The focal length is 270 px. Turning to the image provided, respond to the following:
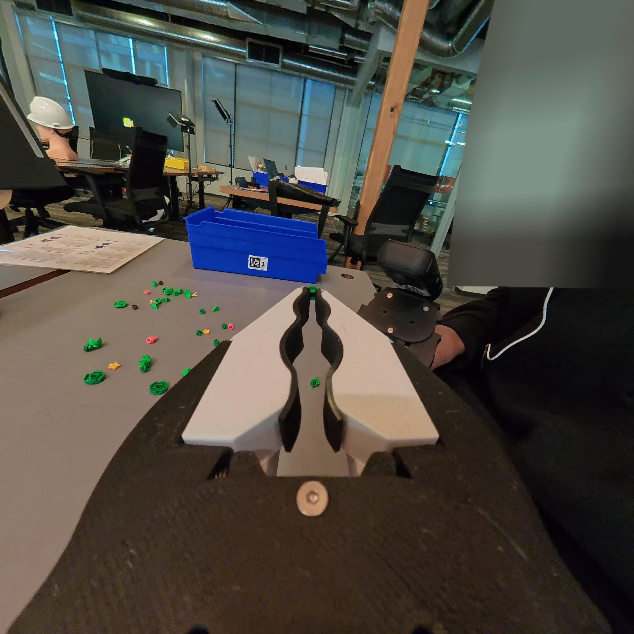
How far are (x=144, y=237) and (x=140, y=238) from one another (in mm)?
25

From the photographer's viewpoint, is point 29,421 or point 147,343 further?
point 147,343

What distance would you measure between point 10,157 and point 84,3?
709.2 centimetres

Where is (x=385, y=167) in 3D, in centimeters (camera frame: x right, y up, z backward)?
(67.4, 147.8, -263.1)

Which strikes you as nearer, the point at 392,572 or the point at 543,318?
the point at 392,572

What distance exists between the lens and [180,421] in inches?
2.68

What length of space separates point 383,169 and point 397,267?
286.1 cm

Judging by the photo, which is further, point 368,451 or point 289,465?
point 289,465

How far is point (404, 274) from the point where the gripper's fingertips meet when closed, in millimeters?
97

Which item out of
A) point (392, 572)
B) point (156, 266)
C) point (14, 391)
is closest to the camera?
point (392, 572)

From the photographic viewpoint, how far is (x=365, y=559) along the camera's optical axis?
43 millimetres

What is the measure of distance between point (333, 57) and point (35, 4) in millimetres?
4755

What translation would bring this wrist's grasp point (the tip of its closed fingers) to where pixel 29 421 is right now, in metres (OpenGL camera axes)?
(-0.234, -0.100, -0.064)

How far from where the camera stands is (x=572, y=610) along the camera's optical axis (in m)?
0.041

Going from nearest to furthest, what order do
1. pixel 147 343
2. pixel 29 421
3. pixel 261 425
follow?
pixel 261 425 < pixel 29 421 < pixel 147 343

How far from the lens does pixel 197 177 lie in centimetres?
388.4

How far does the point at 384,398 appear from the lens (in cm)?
7.4

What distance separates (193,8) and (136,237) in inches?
208.70

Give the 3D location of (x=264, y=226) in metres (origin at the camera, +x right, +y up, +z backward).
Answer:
(-0.143, 0.243, -0.715)

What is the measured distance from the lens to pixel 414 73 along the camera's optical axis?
422.4 cm

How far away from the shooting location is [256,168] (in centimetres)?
245.6

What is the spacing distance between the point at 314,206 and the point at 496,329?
1559 millimetres

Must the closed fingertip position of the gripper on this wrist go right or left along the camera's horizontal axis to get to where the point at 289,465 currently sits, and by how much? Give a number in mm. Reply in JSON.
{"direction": "left", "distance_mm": 23}

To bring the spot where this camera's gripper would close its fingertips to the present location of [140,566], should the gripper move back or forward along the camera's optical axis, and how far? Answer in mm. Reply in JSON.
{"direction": "back", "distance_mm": 111}

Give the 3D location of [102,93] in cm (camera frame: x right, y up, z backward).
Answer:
(-363.4, 378.5, -450.7)

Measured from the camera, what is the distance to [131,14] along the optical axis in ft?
14.267

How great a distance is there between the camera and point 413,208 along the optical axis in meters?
1.891
